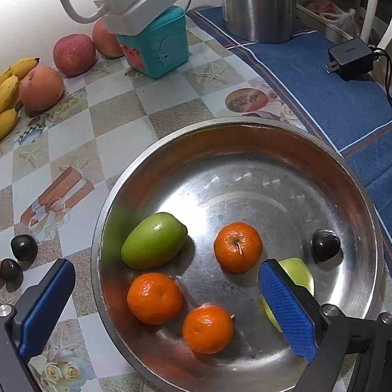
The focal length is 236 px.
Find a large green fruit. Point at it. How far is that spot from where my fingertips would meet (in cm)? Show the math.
Where the fingertips would meet: at (166, 261), depth: about 12.9 cm
Large green fruit: at (153, 245), depth: about 16.8 cm
Forward = object depth - fingertip depth = 16.8 - 12.9 = 3.9 cm
Right of the fingertips: about -0.9 cm
Down from the fingertips: about -0.1 cm
Straight-line distance = sqrt(forward^2 + right^2 + down^2) = sqrt(3.9^2 + (-0.9)^2 + (-0.1)^2) = 4.0 cm
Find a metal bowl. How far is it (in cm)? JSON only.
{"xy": [354, 182], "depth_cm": 14.8}
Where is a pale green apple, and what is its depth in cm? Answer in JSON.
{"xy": [301, 273], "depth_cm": 13.3}
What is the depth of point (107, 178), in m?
0.235
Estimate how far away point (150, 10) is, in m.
0.197
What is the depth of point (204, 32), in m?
0.323
